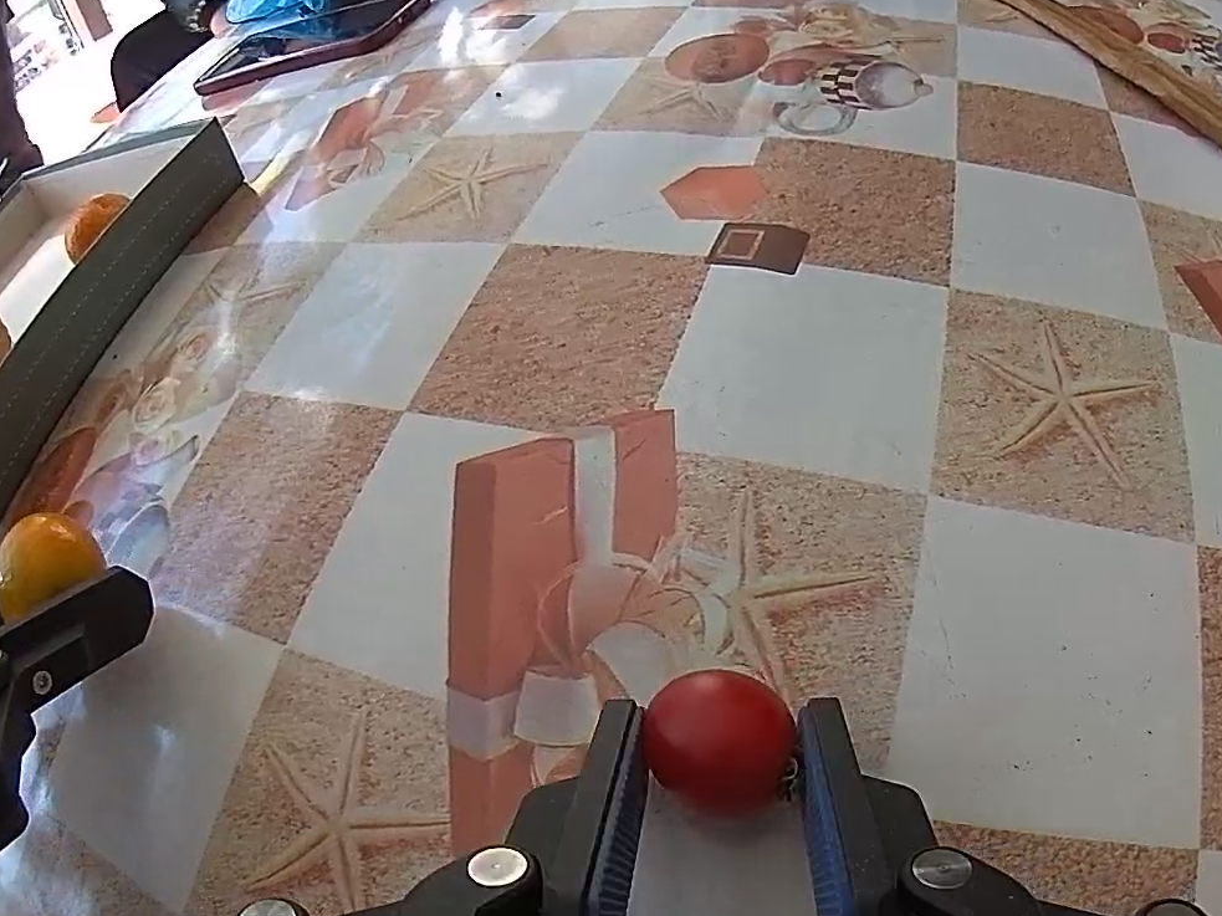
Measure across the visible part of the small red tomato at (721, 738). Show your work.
Real size ≈ 2.3 cm
Endpoints: (721, 668), (721, 818)
Apparent size = 818 - 668 = 150 px
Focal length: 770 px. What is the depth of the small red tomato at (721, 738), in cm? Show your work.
Distance from the camera = focal length * real size / apparent size = 770 * 2.3 / 150 = 11.8 cm
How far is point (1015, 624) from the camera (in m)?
0.139
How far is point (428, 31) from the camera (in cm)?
32.7
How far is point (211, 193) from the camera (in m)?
0.250
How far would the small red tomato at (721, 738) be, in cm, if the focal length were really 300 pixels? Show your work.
Distance from the camera = focal length * real size / apparent size = 300 * 2.3 / 150 = 4.6 cm
